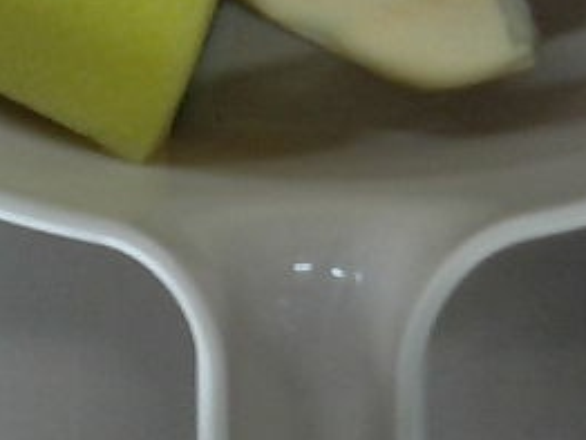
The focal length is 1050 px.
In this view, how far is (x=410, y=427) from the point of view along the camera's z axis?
0.452 feet

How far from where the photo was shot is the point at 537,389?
219mm

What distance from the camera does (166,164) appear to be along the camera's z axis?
170 millimetres

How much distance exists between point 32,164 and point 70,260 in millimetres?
62

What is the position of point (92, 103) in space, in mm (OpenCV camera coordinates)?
(-32, -18, 167)

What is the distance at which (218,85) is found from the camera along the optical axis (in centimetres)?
19.0

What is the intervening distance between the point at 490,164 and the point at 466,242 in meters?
0.03

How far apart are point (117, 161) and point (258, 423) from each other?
1.98 inches

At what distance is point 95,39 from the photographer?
164 millimetres

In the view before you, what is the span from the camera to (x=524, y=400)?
0.22 m

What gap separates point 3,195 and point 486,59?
80 mm

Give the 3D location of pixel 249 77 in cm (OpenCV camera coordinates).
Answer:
(-0.8, -2.5, 19.0)

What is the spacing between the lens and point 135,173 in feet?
0.54

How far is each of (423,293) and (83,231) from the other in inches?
1.83

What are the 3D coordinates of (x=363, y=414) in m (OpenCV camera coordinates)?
(0.010, 0.027, 0.142)

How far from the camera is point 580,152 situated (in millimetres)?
158

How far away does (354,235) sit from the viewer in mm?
146
